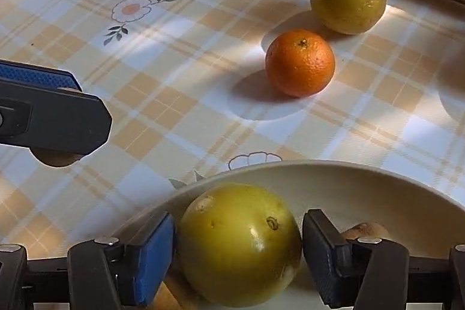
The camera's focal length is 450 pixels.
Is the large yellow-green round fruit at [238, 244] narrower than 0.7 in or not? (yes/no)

No.

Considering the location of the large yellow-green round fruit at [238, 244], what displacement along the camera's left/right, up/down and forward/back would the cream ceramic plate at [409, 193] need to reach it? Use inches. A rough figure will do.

3 in left; 0 in down; 2 in back.

